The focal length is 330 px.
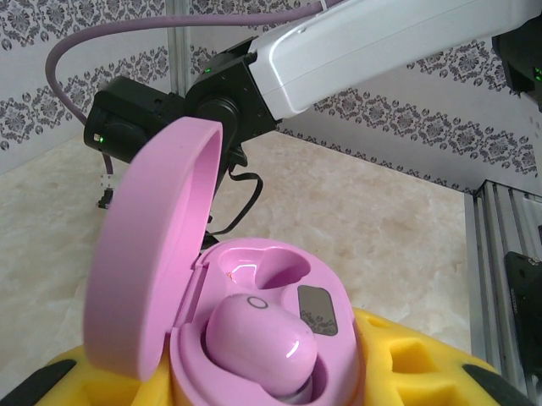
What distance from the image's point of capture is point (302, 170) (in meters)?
0.624

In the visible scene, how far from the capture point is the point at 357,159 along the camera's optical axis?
677 millimetres

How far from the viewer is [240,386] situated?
55 millimetres

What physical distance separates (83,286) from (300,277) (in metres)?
0.378

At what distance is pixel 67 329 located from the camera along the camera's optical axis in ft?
1.145

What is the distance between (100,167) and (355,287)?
1.473 ft

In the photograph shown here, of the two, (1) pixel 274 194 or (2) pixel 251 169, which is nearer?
(1) pixel 274 194

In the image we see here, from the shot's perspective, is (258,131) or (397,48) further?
(258,131)

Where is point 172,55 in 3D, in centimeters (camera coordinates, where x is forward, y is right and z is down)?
(78.2, -22.0, -35.5)

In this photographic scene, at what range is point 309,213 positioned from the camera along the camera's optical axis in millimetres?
535

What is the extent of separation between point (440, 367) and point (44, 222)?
1.700ft

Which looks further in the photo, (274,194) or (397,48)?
(274,194)

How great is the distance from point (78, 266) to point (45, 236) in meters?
0.074

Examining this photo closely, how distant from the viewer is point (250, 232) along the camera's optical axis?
1.601 feet

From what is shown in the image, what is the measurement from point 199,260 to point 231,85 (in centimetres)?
18.5

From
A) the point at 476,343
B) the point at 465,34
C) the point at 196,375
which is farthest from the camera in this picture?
the point at 476,343

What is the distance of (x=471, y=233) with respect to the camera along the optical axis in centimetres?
56.4

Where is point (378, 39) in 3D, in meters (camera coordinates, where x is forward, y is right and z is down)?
(0.221, 0.075, -0.111)

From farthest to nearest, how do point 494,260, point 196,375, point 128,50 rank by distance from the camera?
point 128,50 > point 494,260 > point 196,375

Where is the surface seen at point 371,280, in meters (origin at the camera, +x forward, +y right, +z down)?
(0.448, 0.143, 0.101)

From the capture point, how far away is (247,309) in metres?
0.061

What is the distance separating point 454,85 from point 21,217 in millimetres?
736

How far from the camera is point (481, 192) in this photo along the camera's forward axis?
66.6 cm
